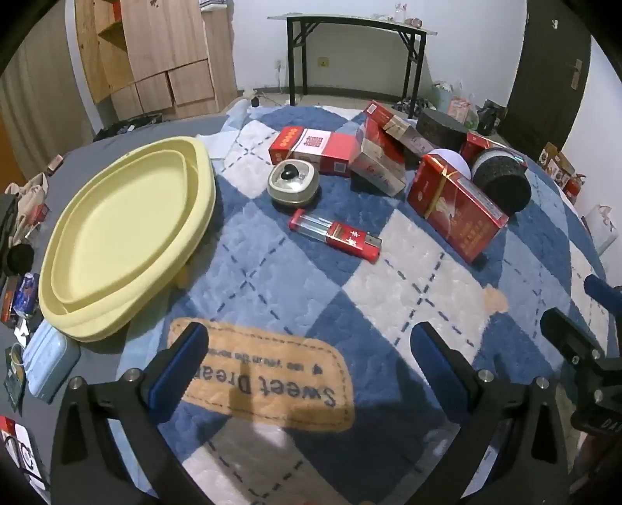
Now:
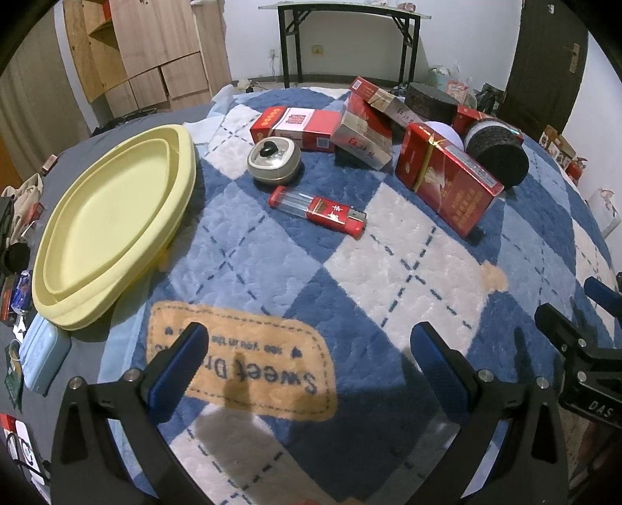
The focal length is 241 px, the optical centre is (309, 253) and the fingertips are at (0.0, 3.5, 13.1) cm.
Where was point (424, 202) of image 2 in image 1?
[434, 229]
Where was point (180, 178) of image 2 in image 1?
[202, 195]
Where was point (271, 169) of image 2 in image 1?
[292, 192]
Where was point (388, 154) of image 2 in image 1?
[402, 181]
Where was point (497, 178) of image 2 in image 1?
[503, 209]
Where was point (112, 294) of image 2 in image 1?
[130, 311]
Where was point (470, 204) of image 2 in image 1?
[478, 234]
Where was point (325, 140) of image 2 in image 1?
[342, 165]
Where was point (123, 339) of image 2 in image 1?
[140, 353]
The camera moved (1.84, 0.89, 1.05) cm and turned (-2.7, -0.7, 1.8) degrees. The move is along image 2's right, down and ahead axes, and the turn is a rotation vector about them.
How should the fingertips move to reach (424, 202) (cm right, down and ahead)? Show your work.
In image 1: (434, 229)
Lens distortion: too large to triangulate
Depth ≈ 19.7 cm
Right of the camera ≈ 10.4 cm
Down from the camera ≈ -4.7 cm
From the fingertips = (right, down, depth) - fingertips = (10.4, -4.7, 19.7) - (0.0, 3.5, 13.1) = (10.4, -8.2, 6.6) cm
Is that point where the fingertips would close? no
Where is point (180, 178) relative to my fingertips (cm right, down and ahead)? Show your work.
In image 1: (202, 195)
Lens distortion: too large to triangulate
Depth ≈ 18.5 cm
Right of the camera ≈ -11.5 cm
Down from the camera ≈ -6.7 cm
From the fingertips = (right, down, depth) - fingertips = (-11.5, -6.7, 18.5) - (0.0, 3.5, 13.1) = (-11.5, -10.2, 5.4) cm
Is that point where the fingertips would close? no
